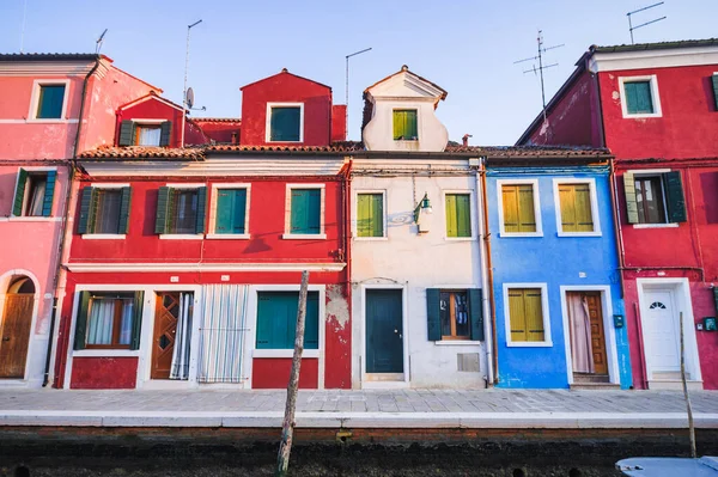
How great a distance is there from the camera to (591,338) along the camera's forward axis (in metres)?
12.1

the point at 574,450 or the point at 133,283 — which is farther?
the point at 133,283

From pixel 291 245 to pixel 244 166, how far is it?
2.77 meters

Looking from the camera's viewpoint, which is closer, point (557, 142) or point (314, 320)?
point (314, 320)

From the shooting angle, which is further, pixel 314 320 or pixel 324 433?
pixel 314 320

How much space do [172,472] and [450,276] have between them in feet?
26.9

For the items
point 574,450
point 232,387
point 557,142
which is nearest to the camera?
point 574,450

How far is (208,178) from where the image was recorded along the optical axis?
1281 centimetres

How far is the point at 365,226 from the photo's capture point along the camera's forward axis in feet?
41.9

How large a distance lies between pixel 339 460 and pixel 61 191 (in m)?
11.1

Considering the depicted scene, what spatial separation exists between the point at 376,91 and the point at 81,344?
11177 millimetres

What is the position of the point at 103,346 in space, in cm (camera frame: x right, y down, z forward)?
(-710, 299, 1195)

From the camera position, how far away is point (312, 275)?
40.2 ft

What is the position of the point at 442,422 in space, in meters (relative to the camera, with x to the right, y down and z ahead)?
(1.53, 3.38, 7.89)

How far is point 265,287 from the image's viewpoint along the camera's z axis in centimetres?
1212

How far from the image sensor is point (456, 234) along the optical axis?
1273 cm

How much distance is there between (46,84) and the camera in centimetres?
1325

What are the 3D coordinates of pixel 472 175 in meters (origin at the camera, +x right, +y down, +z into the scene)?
(3.40, -1.91, 12.93)

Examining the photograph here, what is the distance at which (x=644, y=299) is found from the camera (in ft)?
40.1

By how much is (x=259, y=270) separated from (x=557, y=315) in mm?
8460

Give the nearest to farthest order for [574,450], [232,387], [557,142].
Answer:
[574,450] < [232,387] < [557,142]

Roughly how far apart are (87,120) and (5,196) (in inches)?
125

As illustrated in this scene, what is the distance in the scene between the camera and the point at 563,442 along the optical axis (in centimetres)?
781
